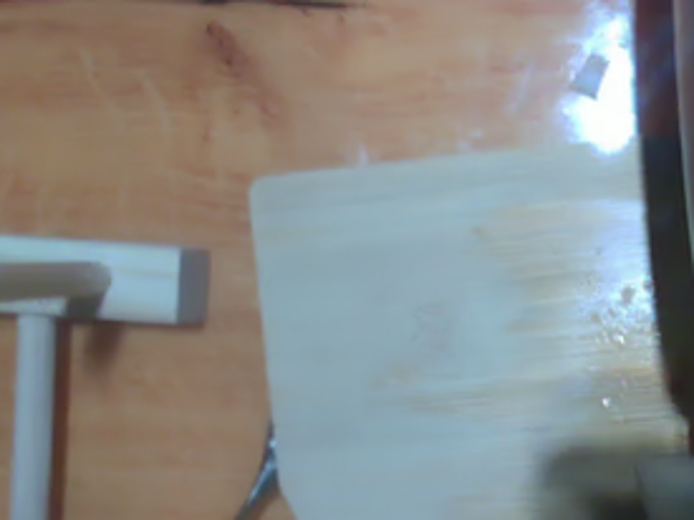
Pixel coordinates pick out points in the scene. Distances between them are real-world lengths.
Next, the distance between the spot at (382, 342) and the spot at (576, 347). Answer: 4.9 cm.
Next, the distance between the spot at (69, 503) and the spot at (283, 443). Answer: 6.7 cm.
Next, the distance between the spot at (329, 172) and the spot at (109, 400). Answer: 8.8 cm.
